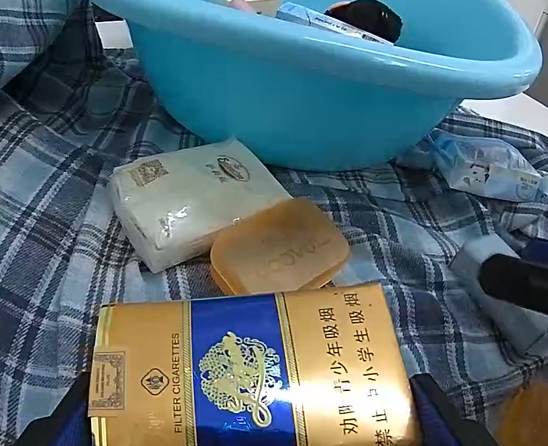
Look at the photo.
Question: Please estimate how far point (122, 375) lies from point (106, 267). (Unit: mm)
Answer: 88

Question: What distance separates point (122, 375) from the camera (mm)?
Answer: 95

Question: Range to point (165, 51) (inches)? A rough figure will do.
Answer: 7

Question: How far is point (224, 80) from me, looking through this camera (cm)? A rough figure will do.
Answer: 19

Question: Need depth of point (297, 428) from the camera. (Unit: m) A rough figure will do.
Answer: 0.09

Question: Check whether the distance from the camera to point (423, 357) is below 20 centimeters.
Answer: yes

